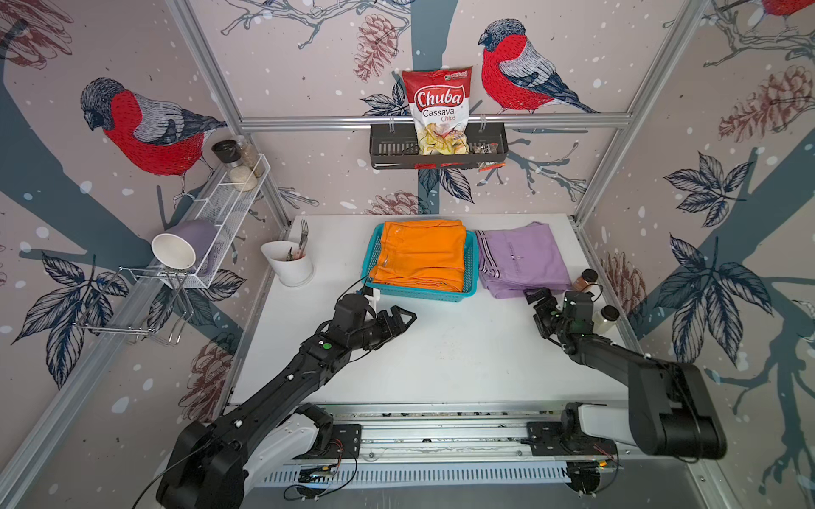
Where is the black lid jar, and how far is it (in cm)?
(230, 157), 79.5 cm
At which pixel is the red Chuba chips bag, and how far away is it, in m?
(442, 122), 0.851 m
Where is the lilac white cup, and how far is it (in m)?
(182, 247), 0.619 m
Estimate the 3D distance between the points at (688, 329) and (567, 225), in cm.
53.0
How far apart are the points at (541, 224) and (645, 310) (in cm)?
43.8
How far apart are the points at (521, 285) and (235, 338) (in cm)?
92.6
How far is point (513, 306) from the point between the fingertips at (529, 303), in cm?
7.8
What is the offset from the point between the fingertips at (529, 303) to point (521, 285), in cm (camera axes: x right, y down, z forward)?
0.9, -4.2, 9.8
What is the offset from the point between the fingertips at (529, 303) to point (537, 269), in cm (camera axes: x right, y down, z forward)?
6.7, -9.2, 11.3
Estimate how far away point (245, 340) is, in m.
0.97
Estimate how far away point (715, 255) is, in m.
0.71
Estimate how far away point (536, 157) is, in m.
1.10
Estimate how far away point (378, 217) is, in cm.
125.3
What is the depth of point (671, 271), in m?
0.82
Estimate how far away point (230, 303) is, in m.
0.94
